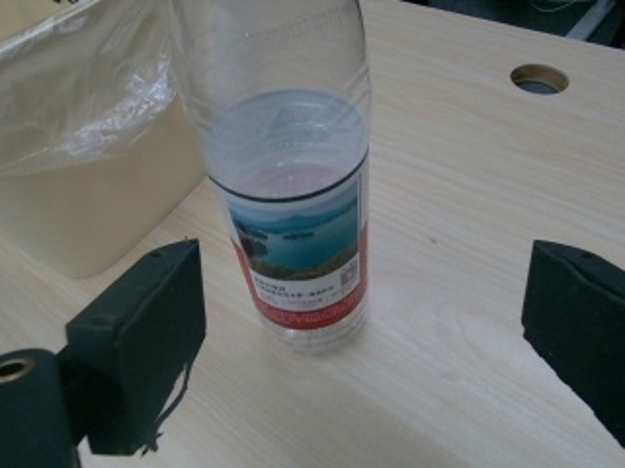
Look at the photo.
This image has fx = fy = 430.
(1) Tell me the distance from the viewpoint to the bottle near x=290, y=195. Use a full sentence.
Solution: The bottle near x=290, y=195 lies at roughly 13.6 centimeters from the camera.
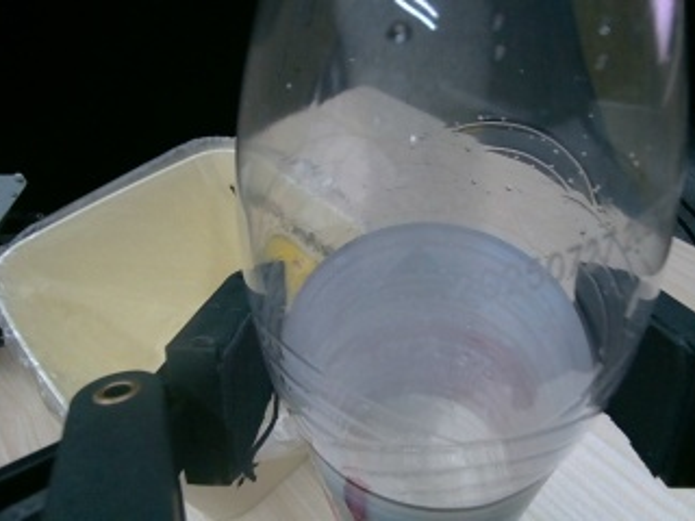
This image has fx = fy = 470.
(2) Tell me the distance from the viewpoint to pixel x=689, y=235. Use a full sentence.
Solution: Pixel x=689, y=235 lies at roughly 122.5 centimeters from the camera.
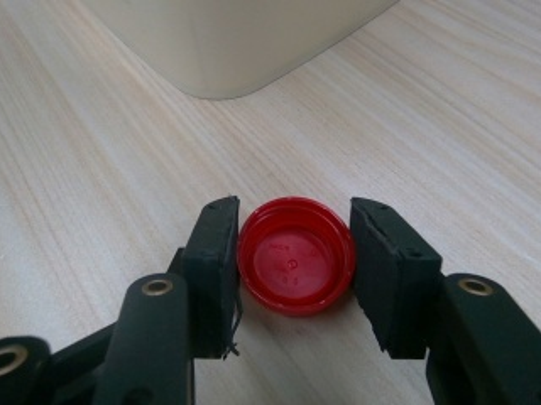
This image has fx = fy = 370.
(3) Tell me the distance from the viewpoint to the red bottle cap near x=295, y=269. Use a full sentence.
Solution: The red bottle cap near x=295, y=269 lies at roughly 9.0 centimeters from the camera.
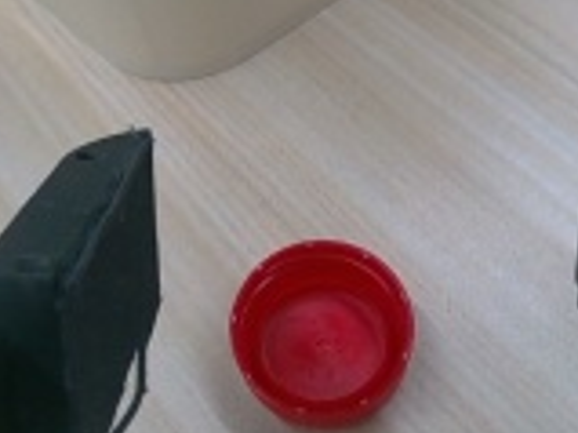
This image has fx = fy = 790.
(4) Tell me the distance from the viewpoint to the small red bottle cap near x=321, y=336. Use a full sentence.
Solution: The small red bottle cap near x=321, y=336 lies at roughly 15.2 centimeters from the camera.
